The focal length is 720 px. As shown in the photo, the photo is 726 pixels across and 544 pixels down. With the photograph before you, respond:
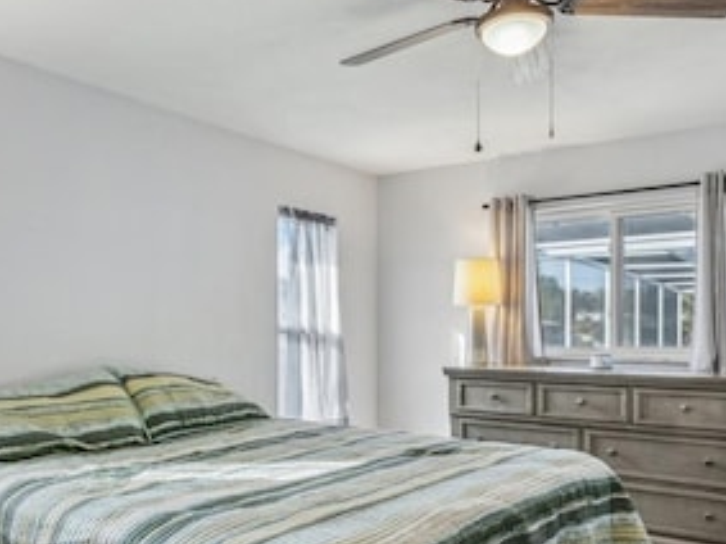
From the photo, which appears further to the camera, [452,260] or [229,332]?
[452,260]

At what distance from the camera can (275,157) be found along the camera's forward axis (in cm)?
484

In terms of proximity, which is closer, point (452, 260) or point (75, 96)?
point (75, 96)

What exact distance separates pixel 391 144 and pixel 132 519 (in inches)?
137

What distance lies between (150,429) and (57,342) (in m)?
0.64

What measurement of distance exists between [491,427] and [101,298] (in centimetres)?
251

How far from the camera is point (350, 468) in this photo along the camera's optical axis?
264cm

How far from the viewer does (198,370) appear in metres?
4.11

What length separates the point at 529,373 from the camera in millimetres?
4434

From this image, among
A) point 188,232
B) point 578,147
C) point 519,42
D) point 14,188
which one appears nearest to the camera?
point 519,42

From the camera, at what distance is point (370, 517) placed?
6.49 ft

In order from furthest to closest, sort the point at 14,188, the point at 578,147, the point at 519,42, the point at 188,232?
1. the point at 578,147
2. the point at 188,232
3. the point at 14,188
4. the point at 519,42

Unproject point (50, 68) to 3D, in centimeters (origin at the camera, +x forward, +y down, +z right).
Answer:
(334, -95, -148)

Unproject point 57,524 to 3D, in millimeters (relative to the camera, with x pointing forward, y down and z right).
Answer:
(1982, 752, -909)

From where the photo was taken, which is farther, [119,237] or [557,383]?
[557,383]

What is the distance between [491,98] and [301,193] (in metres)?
1.57

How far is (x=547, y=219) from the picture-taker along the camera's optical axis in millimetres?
5194

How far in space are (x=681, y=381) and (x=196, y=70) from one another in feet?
9.70

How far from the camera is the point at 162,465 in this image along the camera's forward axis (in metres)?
2.60

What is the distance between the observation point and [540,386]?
4.41 meters

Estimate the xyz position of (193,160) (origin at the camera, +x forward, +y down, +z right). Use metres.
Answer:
(4.19, -0.64, -1.00)

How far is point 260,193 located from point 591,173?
2163 mm

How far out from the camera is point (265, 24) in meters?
2.96
